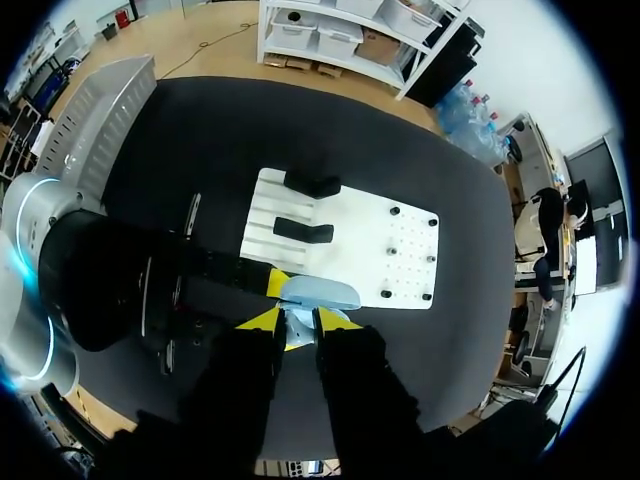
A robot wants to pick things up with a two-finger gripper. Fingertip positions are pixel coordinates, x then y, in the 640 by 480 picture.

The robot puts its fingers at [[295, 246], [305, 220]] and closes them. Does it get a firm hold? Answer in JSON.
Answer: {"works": true}

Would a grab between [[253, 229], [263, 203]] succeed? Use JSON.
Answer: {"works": false, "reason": "misses"}

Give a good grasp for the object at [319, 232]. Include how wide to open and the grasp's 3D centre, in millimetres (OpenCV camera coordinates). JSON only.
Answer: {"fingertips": [[297, 250], [303, 216]], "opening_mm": 42, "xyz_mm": [-8, 0, 255]}

